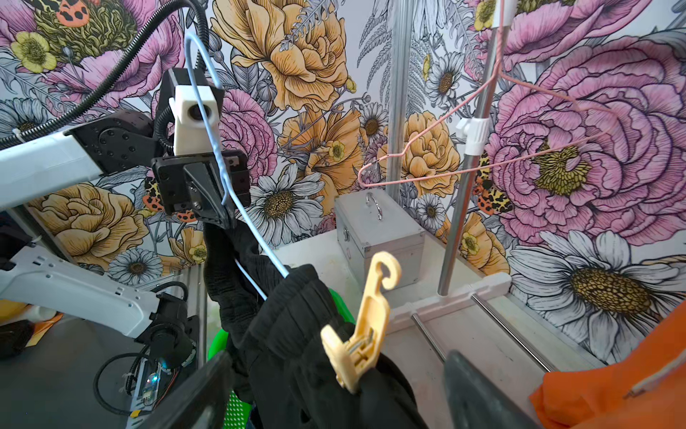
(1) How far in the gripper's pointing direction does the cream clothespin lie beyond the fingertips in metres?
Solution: I'd say 0.013 m.
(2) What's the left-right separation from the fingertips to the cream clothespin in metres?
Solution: Best guess: 0.007 m right.
